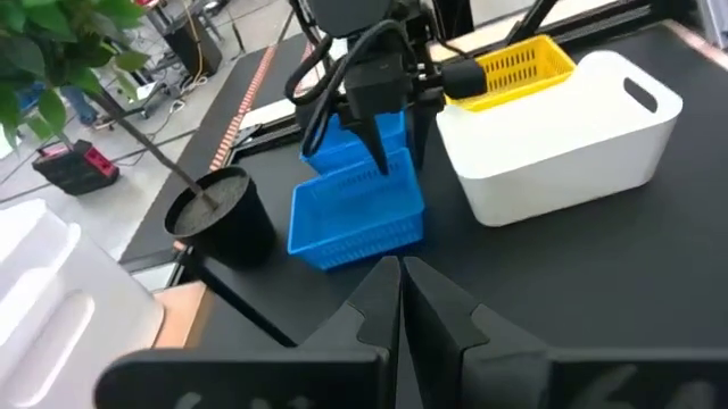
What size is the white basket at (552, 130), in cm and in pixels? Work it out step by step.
Actual size ≈ 19.7 cm
Opposite edges: (458, 177), (678, 96)
Size in pixels = √((678 − 458)² + (177 − 96)²) = 234 px
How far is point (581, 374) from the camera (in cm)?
3.5
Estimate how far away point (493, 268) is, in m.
0.364
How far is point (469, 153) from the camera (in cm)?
46.2
